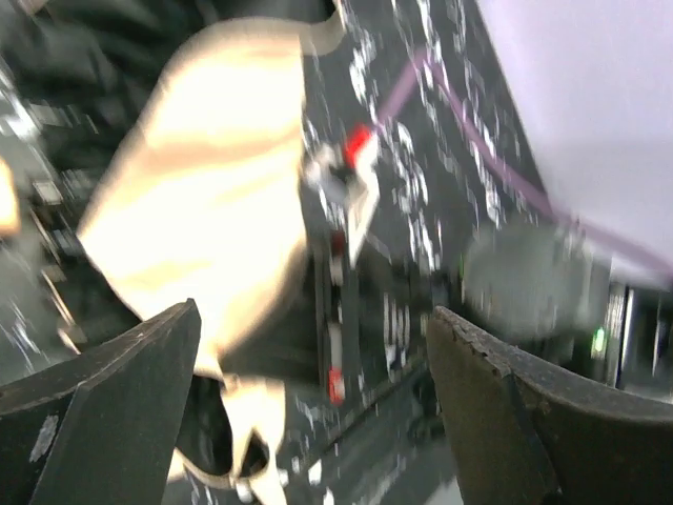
Prompt: How far left or right should I steer the arm to line up with the beige fabric at (192, 231)? In mm, please. A rough figure will do.
Response: 61 millimeters to the left.

Prompt: How far ahead, along the approach direction, is the beige fabric at (192, 231) from the gripper fingers? In mm, please. A rough figure will do.
Response: 78 millimeters.

